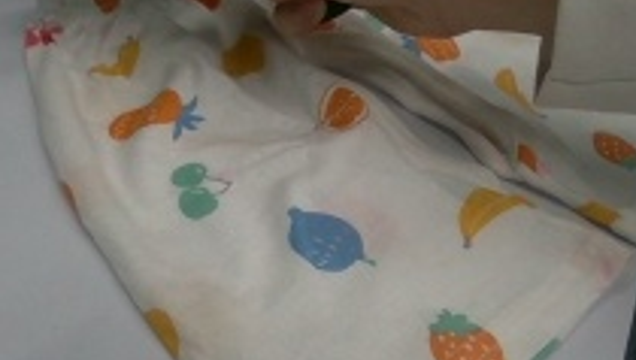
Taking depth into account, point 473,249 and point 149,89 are 0.149 m apart.
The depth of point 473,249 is 0.246 m.
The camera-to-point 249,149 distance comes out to 0.263 m.
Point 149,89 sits 0.281 m from the camera.
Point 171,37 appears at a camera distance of 0.311 m.
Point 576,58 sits 0.254 m from the camera.
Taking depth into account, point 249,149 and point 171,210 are 0.048 m apart.
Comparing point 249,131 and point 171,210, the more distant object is point 249,131.
